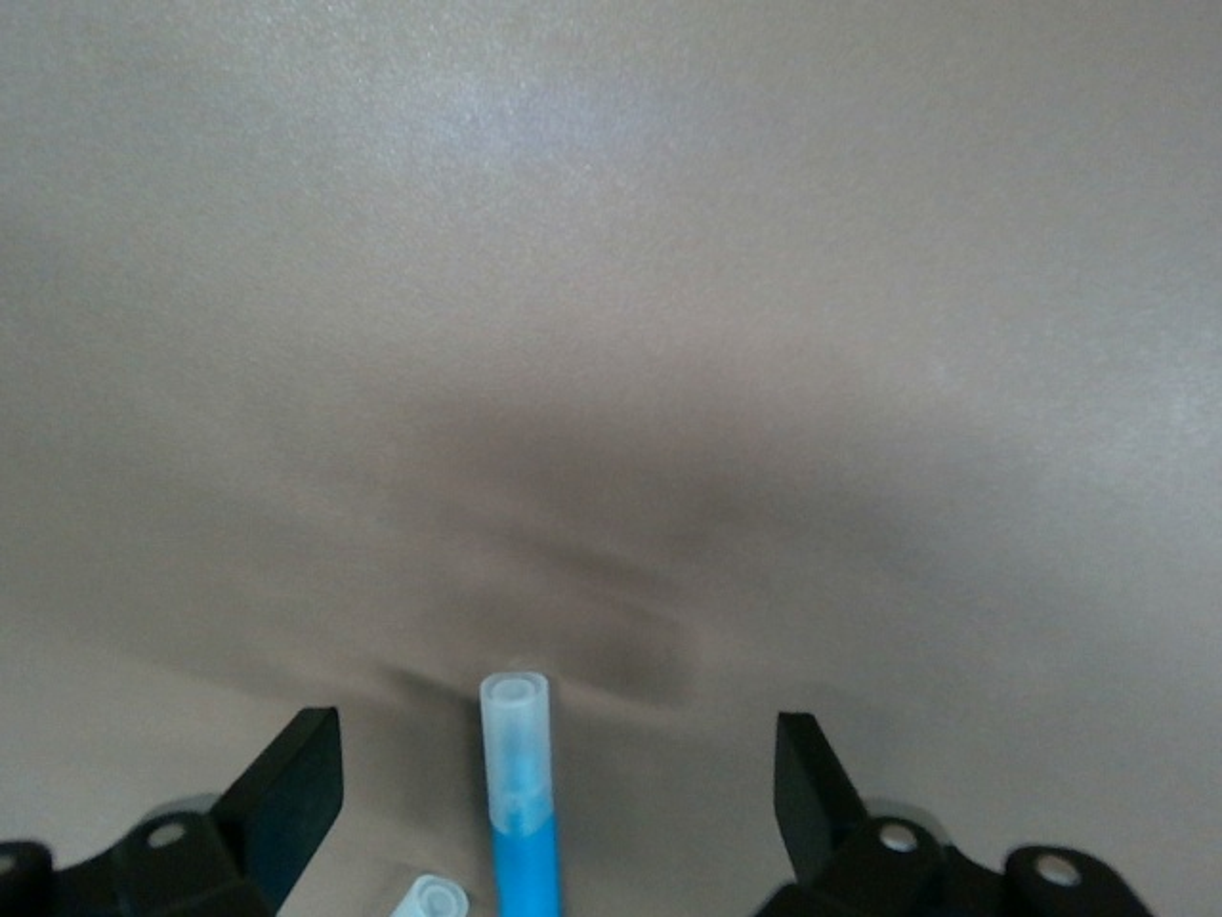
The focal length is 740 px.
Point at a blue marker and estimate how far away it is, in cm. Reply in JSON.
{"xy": [516, 721], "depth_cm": 16.9}
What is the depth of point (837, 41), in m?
0.14
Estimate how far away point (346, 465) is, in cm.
16.2
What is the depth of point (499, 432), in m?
0.16
